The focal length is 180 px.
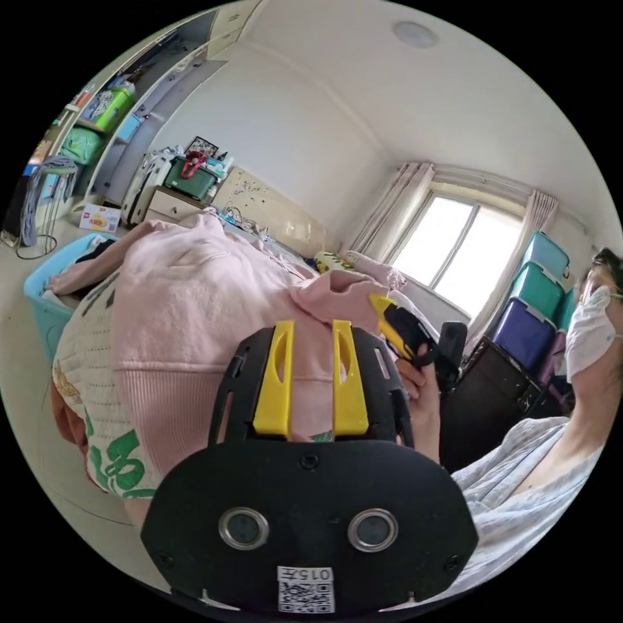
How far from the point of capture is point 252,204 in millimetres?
2700

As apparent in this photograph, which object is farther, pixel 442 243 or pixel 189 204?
pixel 442 243

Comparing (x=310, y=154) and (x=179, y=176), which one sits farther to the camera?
(x=310, y=154)

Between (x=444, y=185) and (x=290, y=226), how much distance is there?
10.972ft

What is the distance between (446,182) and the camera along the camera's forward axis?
2475 millimetres

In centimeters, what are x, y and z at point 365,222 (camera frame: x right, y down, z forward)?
(109.1, -198.5, 345.5)

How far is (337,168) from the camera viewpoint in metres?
2.915

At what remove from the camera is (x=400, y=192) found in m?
2.986

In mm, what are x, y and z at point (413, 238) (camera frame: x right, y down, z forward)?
(2014, -1579, 3138)

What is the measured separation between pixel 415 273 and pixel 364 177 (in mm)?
2389

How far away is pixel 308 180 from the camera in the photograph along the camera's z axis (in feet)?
9.485

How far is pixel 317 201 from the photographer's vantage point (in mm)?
3220

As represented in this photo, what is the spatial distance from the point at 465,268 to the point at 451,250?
1.399 ft

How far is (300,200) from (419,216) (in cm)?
245.3

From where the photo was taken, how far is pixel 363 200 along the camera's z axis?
3.543m

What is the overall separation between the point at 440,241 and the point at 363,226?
5.190 feet

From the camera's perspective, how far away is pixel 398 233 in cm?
314.2

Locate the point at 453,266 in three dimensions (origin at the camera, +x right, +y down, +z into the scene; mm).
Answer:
(2352, -852, 2449)

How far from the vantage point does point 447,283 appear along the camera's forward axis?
2481mm

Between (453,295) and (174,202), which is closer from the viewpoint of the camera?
(174,202)

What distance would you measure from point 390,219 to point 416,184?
1.029m
